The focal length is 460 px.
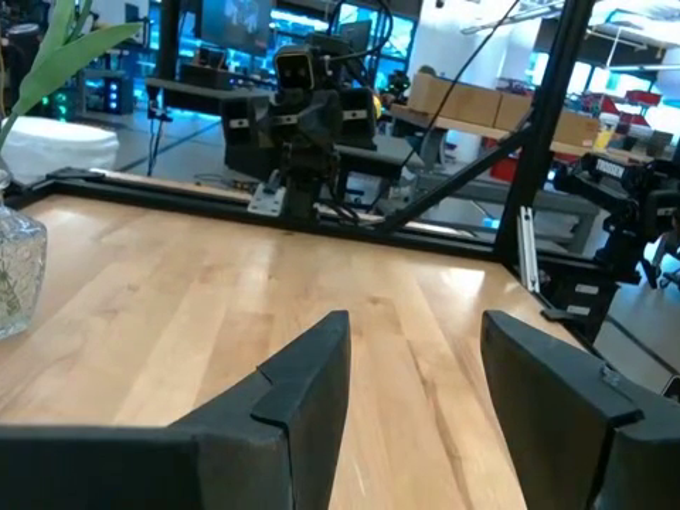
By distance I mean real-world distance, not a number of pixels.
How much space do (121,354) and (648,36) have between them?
6.048 m

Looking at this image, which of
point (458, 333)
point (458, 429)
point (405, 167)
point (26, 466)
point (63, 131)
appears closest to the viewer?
point (26, 466)

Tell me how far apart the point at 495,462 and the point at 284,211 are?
0.521 meters

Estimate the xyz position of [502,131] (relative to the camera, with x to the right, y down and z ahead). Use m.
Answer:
(0.891, -0.680, 2.460)

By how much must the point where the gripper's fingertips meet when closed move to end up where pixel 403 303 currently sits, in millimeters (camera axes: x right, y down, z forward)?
(60, 41, 458)

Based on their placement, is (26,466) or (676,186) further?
(676,186)

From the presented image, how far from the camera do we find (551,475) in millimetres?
71

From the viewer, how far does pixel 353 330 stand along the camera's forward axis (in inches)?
18.93

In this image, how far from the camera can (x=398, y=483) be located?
0.301 metres

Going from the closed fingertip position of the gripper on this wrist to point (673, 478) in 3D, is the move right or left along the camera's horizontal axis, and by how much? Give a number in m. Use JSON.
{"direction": "right", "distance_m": 0.017}

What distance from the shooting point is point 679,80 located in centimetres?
472.5

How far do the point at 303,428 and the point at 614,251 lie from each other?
91.6 centimetres

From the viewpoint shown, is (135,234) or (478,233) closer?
(135,234)

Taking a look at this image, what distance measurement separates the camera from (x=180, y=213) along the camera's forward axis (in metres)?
0.731

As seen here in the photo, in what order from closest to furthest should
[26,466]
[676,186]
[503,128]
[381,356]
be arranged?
[26,466], [381,356], [676,186], [503,128]

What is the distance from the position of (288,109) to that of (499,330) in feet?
1.707

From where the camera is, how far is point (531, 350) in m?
0.079

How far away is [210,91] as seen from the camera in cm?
126.4

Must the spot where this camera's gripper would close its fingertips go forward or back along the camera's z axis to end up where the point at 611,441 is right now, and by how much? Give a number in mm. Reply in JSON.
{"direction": "back", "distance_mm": 53}

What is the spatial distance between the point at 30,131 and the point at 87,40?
214.2cm

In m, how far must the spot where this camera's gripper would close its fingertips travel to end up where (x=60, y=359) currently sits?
0.350

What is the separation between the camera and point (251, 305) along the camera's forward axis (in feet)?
1.631

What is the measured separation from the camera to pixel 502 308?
0.606 m

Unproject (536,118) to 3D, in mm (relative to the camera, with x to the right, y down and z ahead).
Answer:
(317, -221, 718)

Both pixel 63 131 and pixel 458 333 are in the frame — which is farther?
pixel 63 131

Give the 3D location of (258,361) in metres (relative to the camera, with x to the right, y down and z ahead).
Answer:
(-0.070, 0.093, 0.403)

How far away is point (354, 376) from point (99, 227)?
0.413 m
